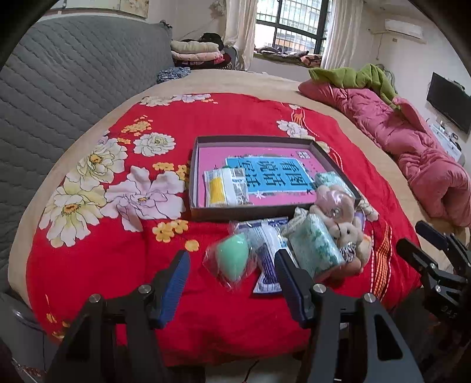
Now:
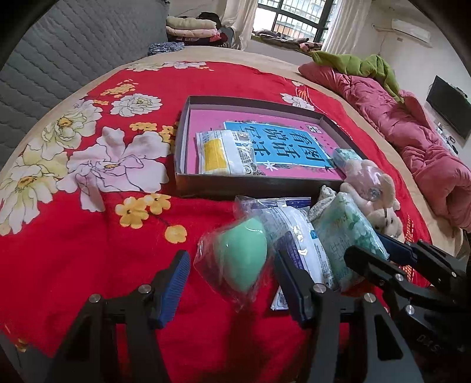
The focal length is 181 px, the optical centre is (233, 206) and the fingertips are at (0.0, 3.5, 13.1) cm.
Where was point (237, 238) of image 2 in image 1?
[227, 247]
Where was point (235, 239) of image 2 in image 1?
[226, 247]
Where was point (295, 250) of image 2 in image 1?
[268, 255]
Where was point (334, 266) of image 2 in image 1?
[302, 266]
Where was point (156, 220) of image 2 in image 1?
[179, 237]
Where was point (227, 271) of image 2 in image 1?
[222, 267]
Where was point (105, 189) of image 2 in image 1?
[143, 217]
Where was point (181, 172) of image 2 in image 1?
[194, 205]
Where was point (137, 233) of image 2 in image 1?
[167, 246]
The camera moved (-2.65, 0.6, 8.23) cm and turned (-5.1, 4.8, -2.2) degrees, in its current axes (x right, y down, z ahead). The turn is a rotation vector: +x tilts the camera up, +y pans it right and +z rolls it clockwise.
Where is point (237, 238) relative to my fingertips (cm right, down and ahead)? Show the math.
Match in image 1: (227, 247)
Lens distortion: small
Without the rotation = (227, 247) rotated by (5.1, -4.8, 2.2) degrees = (211, 230)
Parallax in x = 211 - 237 = -26 px
Pixels from centre = 211 - 233 = -22 px
Depth = (focal length × move right - pixels from centre × move ahead) / parallax = (181 × (-2.65) - (-22) × 8.23) / (-26) = (-479.65 - (-181.06)) / (-26) = -298.59 / (-26) = 11.5 cm
Right of the camera = (x - centre x) × depth / focal length = (237 - 233) × 11.5 / 181 = 0.3 cm
Down from the camera = (y - centre y) × depth / focal length = (238 - 206) × 11.5 / 181 = 2.0 cm
From the fingertips = (right, down, depth) - fingertips = (0.3, 2.0, 11.5) - (0.0, 3.5, 13.1) = (0.3, -1.5, -1.6) cm
Is that point where the fingertips would close? maybe
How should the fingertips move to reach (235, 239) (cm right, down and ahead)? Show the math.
Match in image 1: (226, 247)
Lens distortion: small
Without the rotation = (226, 247) rotated by (5.1, -4.8, 2.2) degrees = (210, 230)
Parallax in x = 210 - 235 = -25 px
Pixels from centre = 210 - 233 = -23 px
Depth = (focal length × move right - pixels from centre × move ahead) / parallax = (181 × (-2.65) - (-23) × 8.23) / (-25) = (-479.65 - (-189.29)) / (-25) = -290.36 / (-25) = 11.6 cm
Right of the camera = (x - centre x) × depth / focal length = (235 - 233) × 11.6 / 181 = 0.1 cm
Down from the camera = (y - centre y) × depth / focal length = (239 - 206) × 11.6 / 181 = 2.1 cm
From the fingertips = (right, down, depth) - fingertips = (0.1, 2.1, 11.6) - (0.0, 3.5, 13.1) = (0.1, -1.4, -1.5) cm
Is that point where the fingertips would close? maybe
